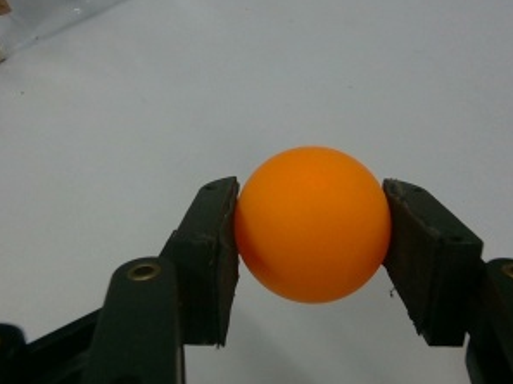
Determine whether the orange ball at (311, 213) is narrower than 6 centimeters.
Yes
